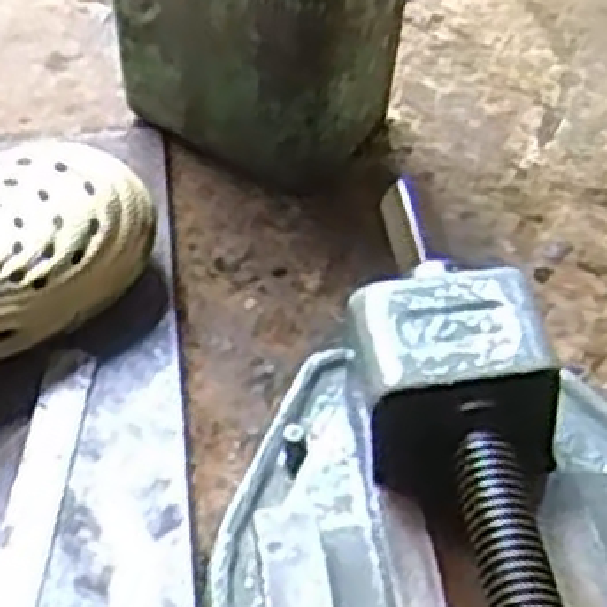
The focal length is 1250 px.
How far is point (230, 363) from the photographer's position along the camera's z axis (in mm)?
640

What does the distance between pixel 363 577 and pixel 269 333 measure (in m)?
0.193

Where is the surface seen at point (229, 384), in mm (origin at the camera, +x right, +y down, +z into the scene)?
(-37, 41, 632)

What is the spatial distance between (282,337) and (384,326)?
0.567 feet

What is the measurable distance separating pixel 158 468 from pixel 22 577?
0.079 metres

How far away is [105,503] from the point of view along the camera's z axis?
57.1 cm

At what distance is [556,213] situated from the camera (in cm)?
71.4

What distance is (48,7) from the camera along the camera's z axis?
862 mm

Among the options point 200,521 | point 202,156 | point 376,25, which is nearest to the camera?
point 200,521

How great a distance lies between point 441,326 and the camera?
0.488 metres

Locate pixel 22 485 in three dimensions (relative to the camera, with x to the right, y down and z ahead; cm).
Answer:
(-12.8, 8.3, 57.3)

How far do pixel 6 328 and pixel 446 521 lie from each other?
24.1 centimetres

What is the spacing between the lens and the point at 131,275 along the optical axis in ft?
2.121

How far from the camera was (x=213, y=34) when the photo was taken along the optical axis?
0.663 meters

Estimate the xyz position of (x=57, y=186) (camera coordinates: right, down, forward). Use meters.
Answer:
(-0.125, -0.059, 0.635)

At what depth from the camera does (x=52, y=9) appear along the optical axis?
0.860m

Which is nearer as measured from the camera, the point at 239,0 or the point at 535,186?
the point at 239,0

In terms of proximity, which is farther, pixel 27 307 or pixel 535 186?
pixel 535 186

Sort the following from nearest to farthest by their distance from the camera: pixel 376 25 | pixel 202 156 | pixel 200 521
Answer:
pixel 200 521 < pixel 376 25 < pixel 202 156

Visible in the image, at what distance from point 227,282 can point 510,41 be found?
0.905ft

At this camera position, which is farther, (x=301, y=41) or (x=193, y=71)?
(x=193, y=71)

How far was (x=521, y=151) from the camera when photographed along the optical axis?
2.443ft

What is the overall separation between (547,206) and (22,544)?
350 mm
